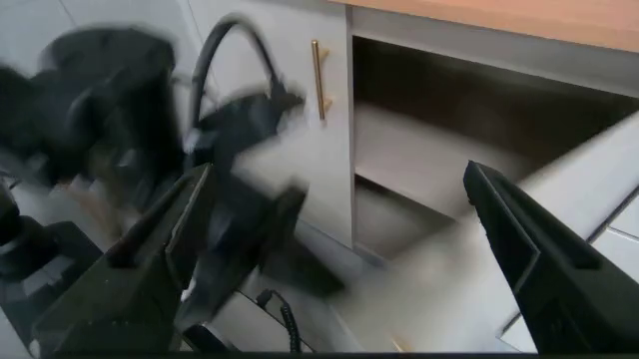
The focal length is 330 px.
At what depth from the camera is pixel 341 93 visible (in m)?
0.570

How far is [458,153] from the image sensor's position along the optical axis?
699 millimetres

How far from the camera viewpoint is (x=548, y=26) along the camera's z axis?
30.2cm

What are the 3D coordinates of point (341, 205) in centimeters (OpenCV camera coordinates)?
(6.1, 7.1, 83.7)

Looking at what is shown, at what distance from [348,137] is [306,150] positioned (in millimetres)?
158

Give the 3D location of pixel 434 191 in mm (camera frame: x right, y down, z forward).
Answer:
(232, 27, 650)

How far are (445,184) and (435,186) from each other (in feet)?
0.067

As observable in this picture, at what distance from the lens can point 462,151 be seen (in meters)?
0.702

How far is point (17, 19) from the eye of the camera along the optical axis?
52.3cm

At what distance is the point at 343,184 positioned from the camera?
29.94 inches

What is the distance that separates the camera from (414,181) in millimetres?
670

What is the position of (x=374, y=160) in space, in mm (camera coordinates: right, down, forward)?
(125, -40, 718)

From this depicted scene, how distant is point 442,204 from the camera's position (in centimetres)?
62.9

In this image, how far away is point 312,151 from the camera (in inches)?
29.78

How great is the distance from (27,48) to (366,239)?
83.4cm
